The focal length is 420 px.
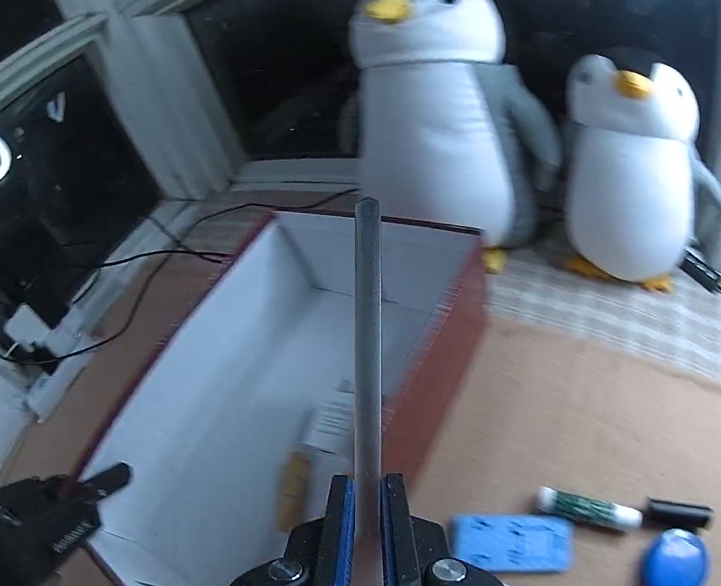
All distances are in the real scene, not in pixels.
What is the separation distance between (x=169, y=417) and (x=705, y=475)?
41.5 centimetres

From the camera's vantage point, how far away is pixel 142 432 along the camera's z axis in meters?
0.279

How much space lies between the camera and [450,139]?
0.328 metres

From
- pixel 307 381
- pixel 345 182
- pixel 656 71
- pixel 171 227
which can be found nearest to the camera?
pixel 656 71

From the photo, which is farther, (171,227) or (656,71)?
(171,227)

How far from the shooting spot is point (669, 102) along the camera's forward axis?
0.759 ft

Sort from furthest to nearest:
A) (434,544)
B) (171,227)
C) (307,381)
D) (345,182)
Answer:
(171,227) > (345,182) > (307,381) > (434,544)

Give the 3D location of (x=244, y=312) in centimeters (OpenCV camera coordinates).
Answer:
(-10.0, 1.5, 36.0)

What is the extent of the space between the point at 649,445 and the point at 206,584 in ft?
1.137

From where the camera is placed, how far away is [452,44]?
287 mm

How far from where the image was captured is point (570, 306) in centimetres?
34.5

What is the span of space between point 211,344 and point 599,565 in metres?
0.332

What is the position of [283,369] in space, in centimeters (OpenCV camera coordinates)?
(-6.9, 6.7, 36.8)

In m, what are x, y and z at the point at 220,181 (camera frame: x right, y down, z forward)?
(-0.228, -0.191, 0.660)

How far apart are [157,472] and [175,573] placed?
0.084 m

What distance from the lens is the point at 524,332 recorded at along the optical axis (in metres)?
0.336

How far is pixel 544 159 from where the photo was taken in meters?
0.330

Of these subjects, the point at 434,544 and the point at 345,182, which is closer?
the point at 434,544

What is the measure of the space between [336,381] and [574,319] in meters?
0.212

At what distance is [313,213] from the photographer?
34.8 centimetres

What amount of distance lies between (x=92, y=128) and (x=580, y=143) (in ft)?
2.072

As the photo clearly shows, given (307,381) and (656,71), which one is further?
(307,381)

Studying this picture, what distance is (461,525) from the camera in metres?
0.233
